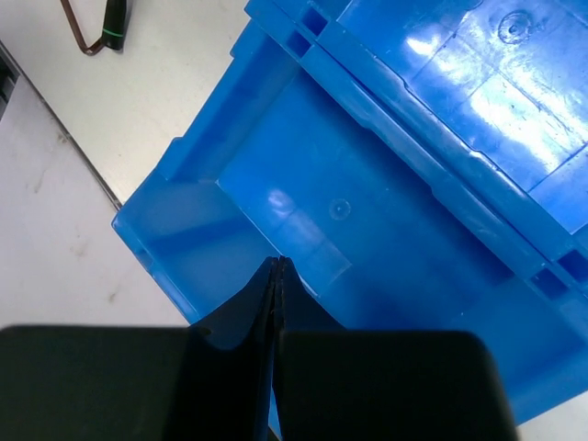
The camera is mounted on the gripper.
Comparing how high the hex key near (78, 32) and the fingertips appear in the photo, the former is higher.
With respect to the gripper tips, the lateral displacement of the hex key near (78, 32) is 0.209 m left.
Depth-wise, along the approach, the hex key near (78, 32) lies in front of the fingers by 0.288 m.
